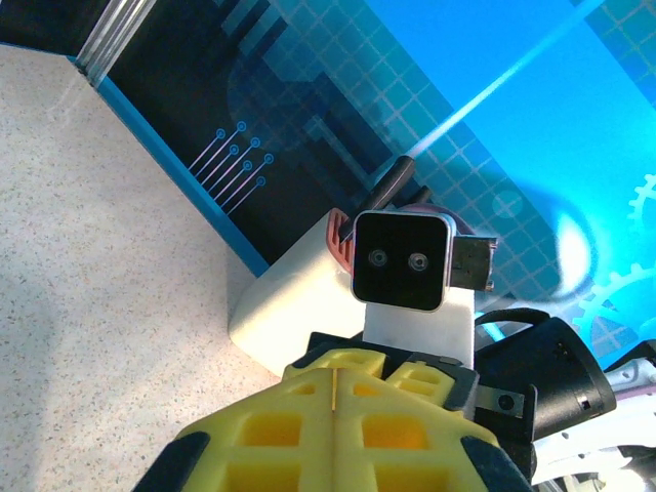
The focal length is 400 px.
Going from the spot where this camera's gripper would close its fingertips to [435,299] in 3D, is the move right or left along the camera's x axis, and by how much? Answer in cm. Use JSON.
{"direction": "right", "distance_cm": 4.4}

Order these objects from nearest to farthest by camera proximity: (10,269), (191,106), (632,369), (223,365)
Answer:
(632,369)
(10,269)
(223,365)
(191,106)

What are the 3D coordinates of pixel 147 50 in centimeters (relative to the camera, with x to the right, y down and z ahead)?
(-31.9, -34.4, 69.7)

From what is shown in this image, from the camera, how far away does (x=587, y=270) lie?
23.75 inches

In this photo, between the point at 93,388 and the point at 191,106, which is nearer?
the point at 93,388

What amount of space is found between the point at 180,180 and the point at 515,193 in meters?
0.547

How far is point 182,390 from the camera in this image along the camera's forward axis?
1.438 ft

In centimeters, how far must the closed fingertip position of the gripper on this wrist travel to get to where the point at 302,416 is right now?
2.5

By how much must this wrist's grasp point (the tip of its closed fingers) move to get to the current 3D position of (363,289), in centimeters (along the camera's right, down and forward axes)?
(1.5, -1.4, 8.9)

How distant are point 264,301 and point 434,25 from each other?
1.493ft

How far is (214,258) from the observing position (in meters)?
0.622

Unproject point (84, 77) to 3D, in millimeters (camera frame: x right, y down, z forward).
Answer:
(-406, -280, 658)

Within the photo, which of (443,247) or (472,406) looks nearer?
(472,406)

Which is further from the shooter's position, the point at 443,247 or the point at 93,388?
the point at 93,388

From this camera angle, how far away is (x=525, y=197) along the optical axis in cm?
59.6

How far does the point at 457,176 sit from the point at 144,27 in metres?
0.592

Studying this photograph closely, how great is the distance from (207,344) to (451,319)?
1.317ft

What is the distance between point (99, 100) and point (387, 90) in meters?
0.469

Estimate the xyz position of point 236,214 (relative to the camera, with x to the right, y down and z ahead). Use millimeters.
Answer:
(-169, -57, 737)

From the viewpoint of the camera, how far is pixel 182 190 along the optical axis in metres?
0.680

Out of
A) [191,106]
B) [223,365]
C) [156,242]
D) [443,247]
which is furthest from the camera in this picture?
[191,106]

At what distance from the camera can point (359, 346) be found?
0.573ft

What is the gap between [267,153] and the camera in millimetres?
688

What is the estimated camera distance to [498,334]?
2.005ft

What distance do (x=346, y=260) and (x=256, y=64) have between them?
1.271 feet

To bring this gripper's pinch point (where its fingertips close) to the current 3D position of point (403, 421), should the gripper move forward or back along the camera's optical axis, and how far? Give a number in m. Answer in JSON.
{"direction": "back", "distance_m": 0.023}

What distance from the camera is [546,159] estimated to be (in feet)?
1.882
